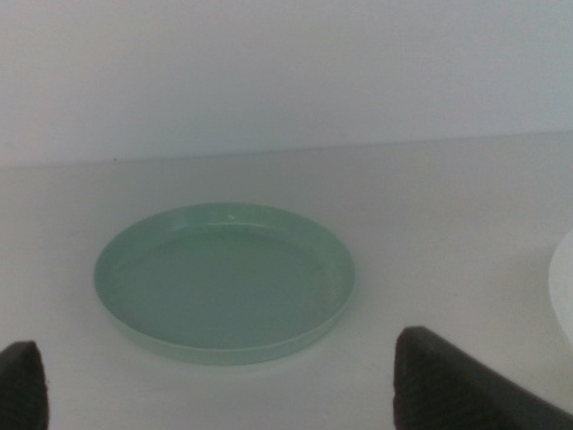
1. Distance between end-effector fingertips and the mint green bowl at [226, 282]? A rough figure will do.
30 cm
